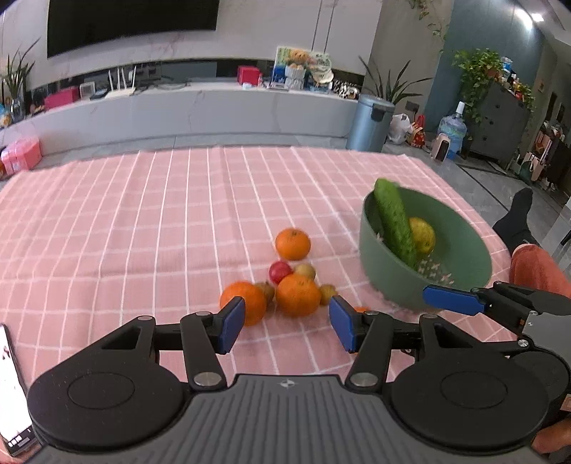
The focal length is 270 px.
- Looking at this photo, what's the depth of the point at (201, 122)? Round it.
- ~149cm
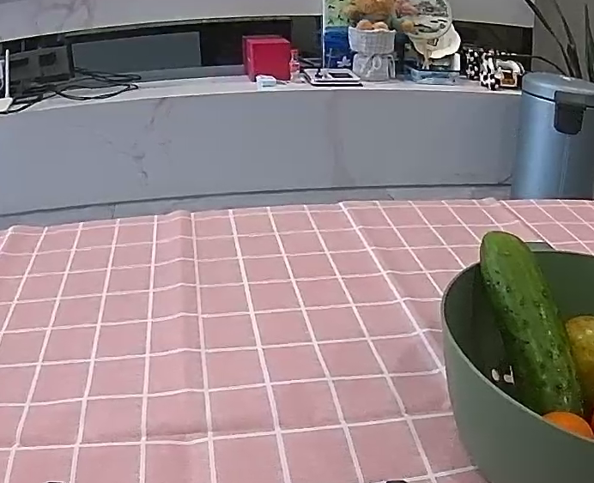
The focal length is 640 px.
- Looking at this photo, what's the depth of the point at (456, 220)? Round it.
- ~64cm
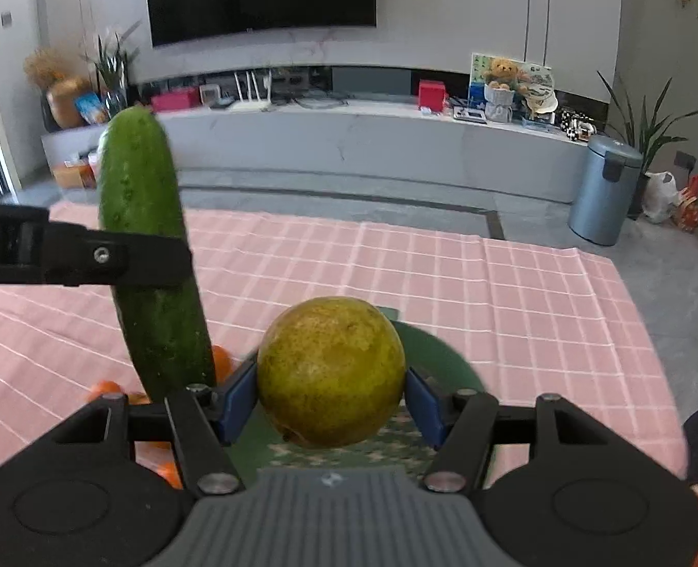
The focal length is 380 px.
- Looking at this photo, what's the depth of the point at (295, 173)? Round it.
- ~177cm
